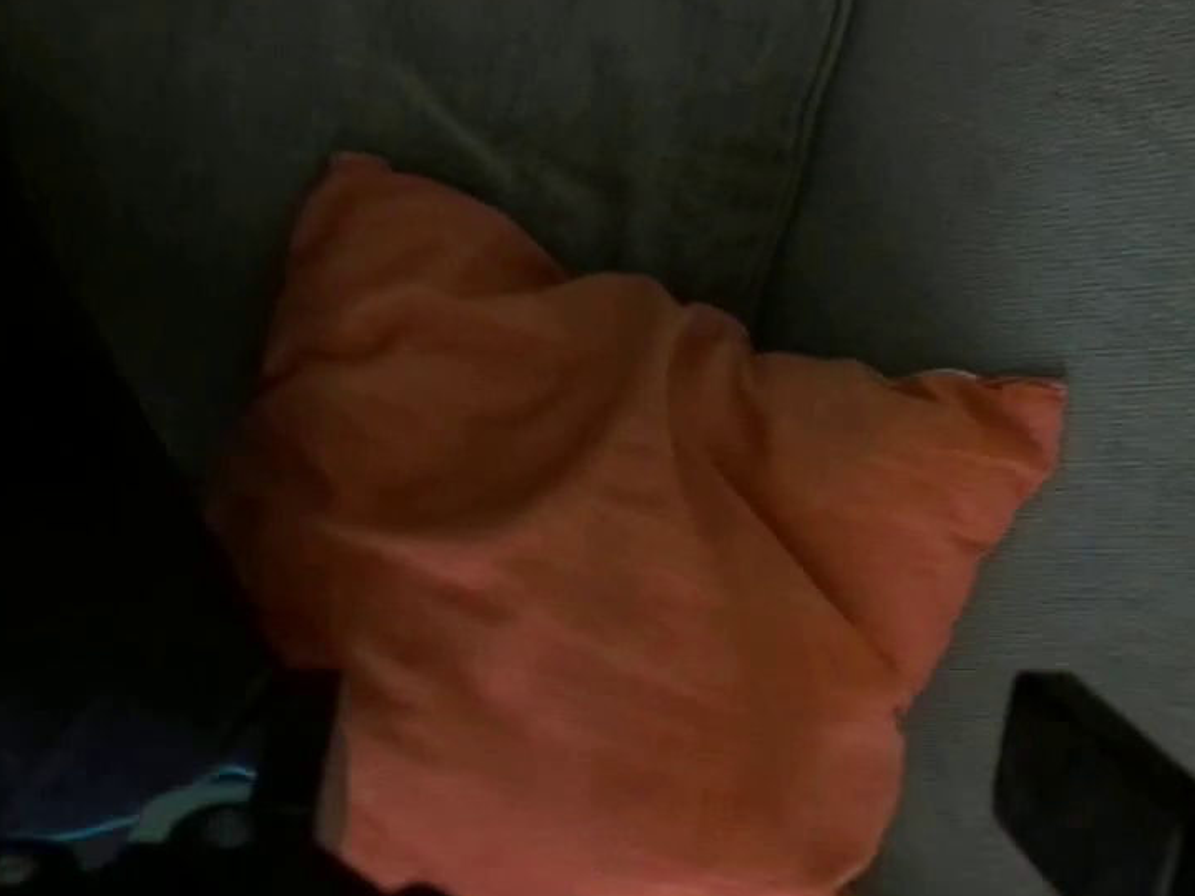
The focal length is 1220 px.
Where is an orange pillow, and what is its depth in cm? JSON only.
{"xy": [619, 536], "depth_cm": 50.7}
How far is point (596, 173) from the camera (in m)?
0.660
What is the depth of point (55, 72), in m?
0.577
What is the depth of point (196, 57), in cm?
58.9
